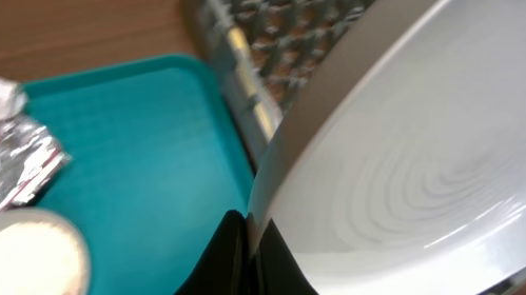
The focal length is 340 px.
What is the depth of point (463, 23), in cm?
8.2
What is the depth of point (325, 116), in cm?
6.8
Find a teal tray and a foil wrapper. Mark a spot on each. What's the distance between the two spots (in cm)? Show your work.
Teal tray: pixel (156, 177), depth ~ 38.9 cm
Foil wrapper: pixel (1, 183), depth ~ 31.5 cm
Offset in the image plane ~ 12.5 cm
Depth offset = 38.9 - 31.5 = 7.4 cm
Distance = sqrt(offset in the image plane**2 + depth offset**2) = sqrt(12.5**2 + 7.4**2) = 14.5 cm
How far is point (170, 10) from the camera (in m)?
0.49
